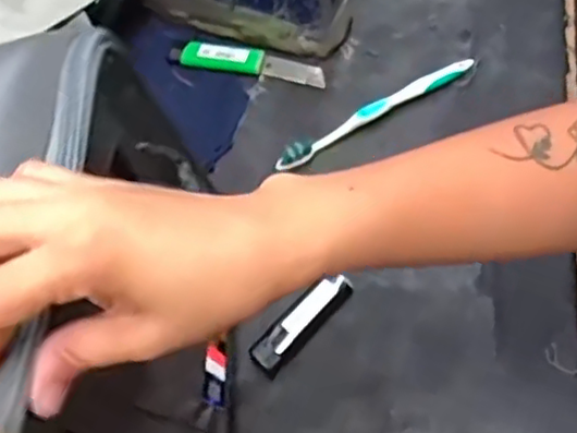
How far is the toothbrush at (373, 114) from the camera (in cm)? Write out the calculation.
Edges: (275, 166), (476, 61)
Physical span across the view: about 18.0 cm
Span in the image = sqrt((476 - 275)^2 + (166 - 61)^2) = 227 px
Focal length: about 720 px
Depth = focal length * physical span / span in the image = 720 * 18.0 / 227 = 57.1 cm
